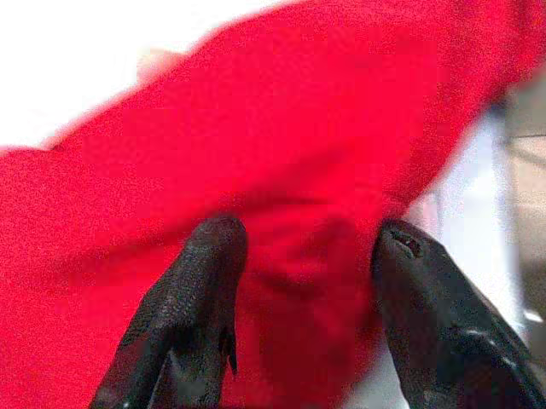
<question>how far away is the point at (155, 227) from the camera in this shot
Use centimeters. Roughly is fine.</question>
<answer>It's roughly 11 centimeters from the lens.</answer>
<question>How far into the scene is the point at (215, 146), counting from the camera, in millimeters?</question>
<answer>Maybe 111 millimeters.</answer>
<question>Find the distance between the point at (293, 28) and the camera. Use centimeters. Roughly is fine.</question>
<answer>Depth: 10 centimeters.</answer>
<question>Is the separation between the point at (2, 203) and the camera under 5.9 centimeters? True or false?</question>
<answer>False.</answer>
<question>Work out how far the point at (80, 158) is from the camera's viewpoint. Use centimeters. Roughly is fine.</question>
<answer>The depth is 13 centimeters.</answer>
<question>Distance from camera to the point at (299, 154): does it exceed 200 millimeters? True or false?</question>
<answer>False.</answer>
